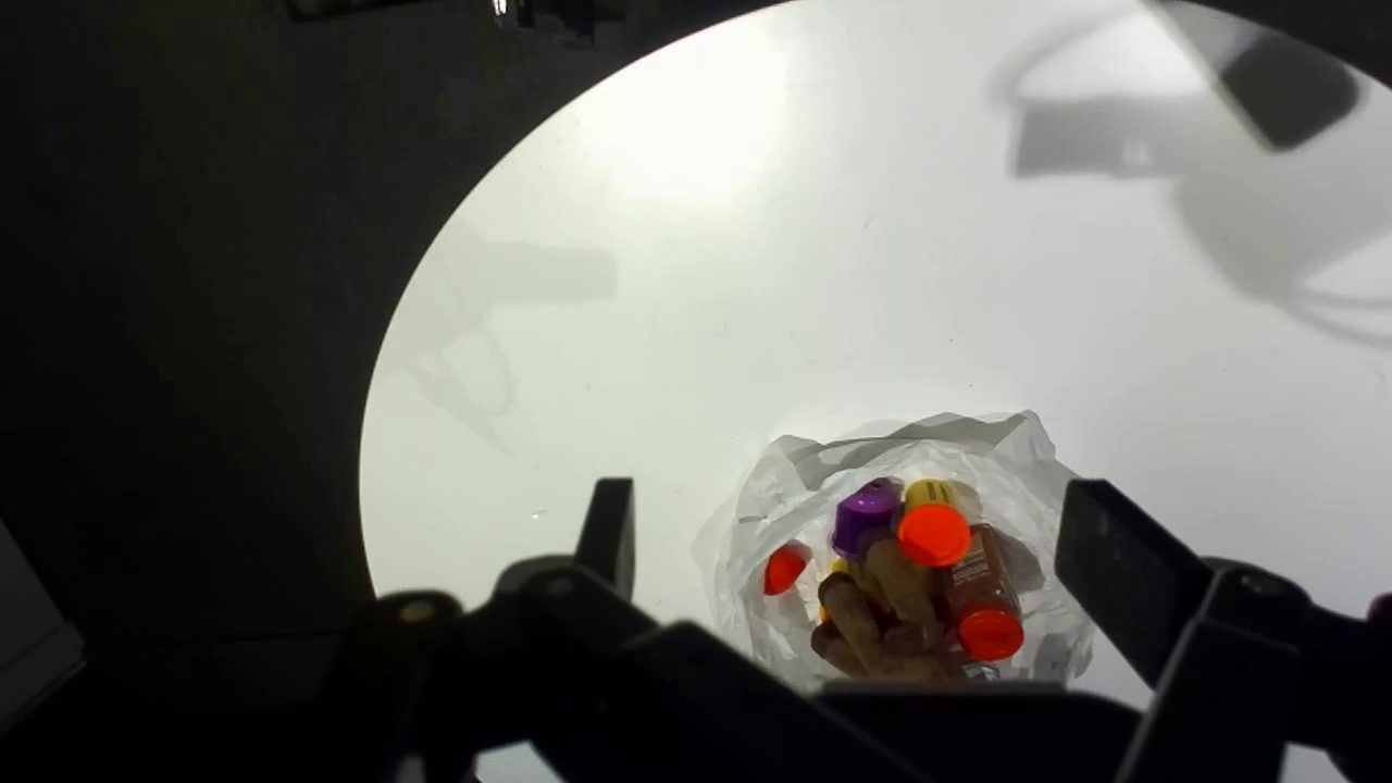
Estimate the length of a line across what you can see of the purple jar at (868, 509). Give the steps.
Real size ≈ 7.2 cm
Edges: (834, 550), (893, 482)
Size in the image = √((893 − 834)² + (550 − 482)²) = 90 px
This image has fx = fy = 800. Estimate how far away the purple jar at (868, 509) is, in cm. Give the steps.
Distance from the camera = focal length × real size ÷ size in the image = 800 × 7.2 ÷ 90 = 64.0 cm
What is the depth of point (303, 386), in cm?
174.1
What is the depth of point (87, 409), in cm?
188.8
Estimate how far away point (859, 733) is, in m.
0.079
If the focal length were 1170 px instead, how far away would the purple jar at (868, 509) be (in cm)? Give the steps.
Distance from the camera = focal length × real size ÷ size in the image = 1170 × 7.2 ÷ 90 = 93.6 cm
